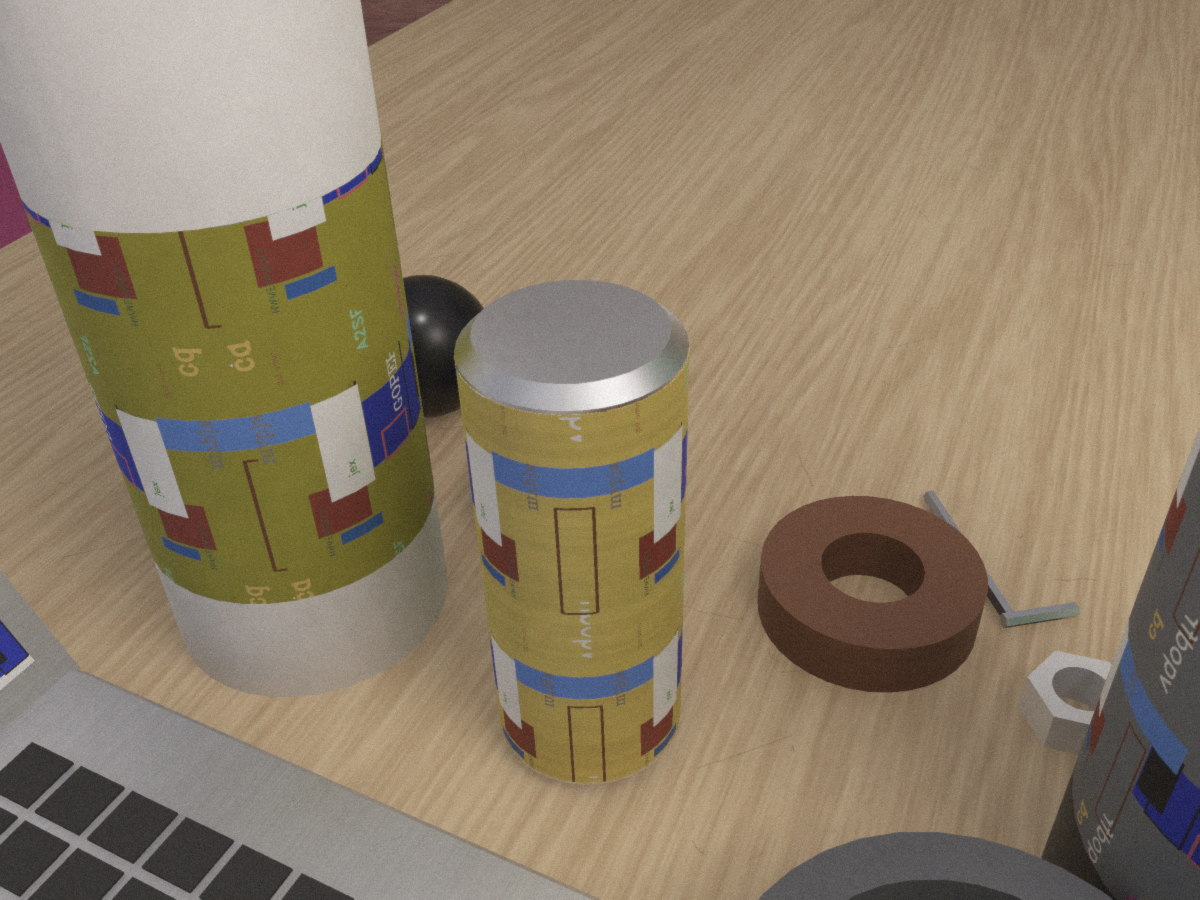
[INFO] direct distance the nut near 1063,683–the can near 580,520 (inches): 6.7
[INFO] direct distance the hex key near 997,596–the surface at 542,602 (inches): 6.7
[INFO] direct distance the surface at 517,871–the surface at 1111,21 (inches): 32.4
[INFO] direct distance the surface at 602,167–the surface at 398,550 (inches): 15.1
[INFO] direct distance the surface at 852,539–the surface at 72,30 (inches): 10.3
[INFO] the nut near 1063,683 z-depth (inches): 12.9
[INFO] the can near 580,520 camera range (inches): 9.8
[INFO] the surface at 1111,21-the hex key near 997,596 closer to camera: hex key near 997,596
